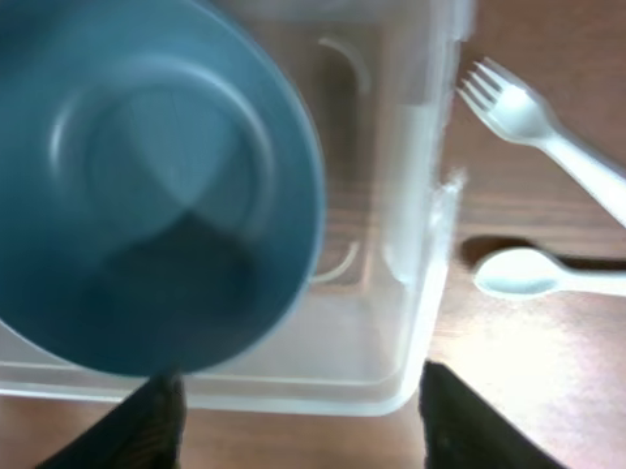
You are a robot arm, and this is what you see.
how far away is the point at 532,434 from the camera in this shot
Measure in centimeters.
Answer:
31.9 centimeters
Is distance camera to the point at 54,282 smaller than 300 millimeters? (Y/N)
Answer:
Y
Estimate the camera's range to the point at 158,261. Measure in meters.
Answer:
0.244 meters
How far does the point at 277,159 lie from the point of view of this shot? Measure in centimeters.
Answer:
21.9 centimeters
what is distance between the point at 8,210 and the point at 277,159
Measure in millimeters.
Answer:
137 millimeters
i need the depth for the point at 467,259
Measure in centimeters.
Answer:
27.4 centimeters
